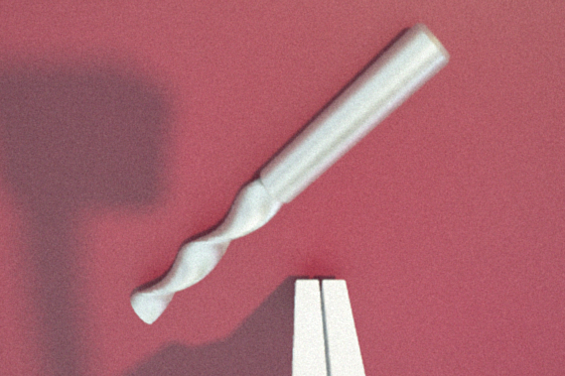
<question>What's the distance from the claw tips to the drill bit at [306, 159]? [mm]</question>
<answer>From the end effector fingertips to the drill bit at [306, 159] it is 49 mm.</answer>
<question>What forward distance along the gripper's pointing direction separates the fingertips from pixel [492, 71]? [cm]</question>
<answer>The fingertips would come level with pixel [492, 71] after a forward move of 0.6 cm.</answer>
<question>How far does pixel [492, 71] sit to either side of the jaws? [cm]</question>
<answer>The left/right displacement of pixel [492, 71] relative to the tool tip is 3.4 cm right.</answer>
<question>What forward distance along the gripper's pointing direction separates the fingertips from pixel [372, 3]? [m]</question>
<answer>Moving straight along its axis, the tool tip reaches the level of pixel [372, 3] after 0.006 m.</answer>
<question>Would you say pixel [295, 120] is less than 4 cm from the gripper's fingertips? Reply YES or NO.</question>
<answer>NO</answer>
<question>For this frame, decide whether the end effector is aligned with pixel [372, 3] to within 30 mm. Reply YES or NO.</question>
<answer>NO</answer>
